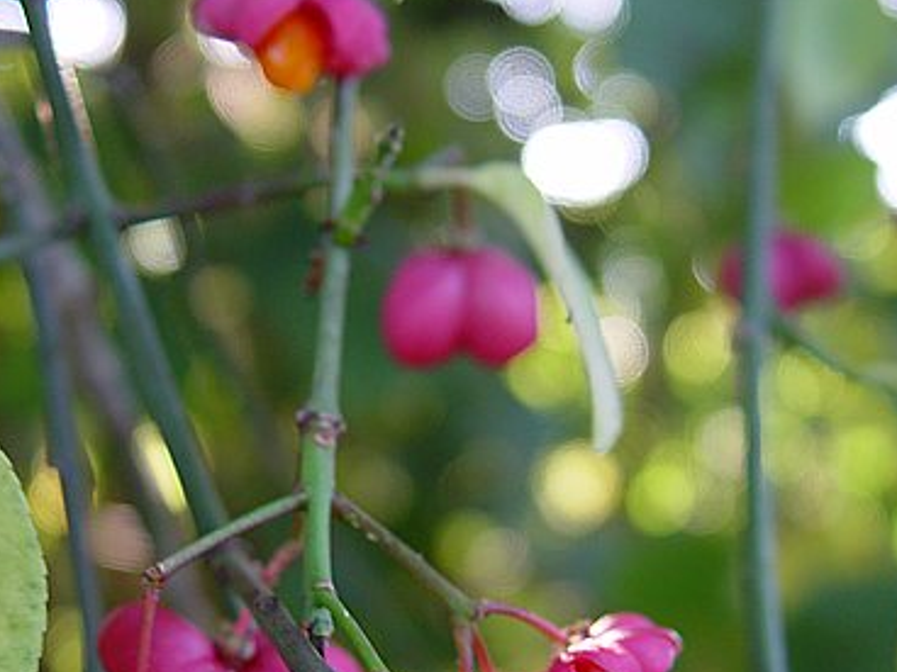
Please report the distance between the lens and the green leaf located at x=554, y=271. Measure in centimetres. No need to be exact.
18cm.
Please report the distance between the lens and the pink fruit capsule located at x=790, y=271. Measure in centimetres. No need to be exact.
26cm.
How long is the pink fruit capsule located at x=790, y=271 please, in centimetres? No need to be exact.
1cm, roughly.
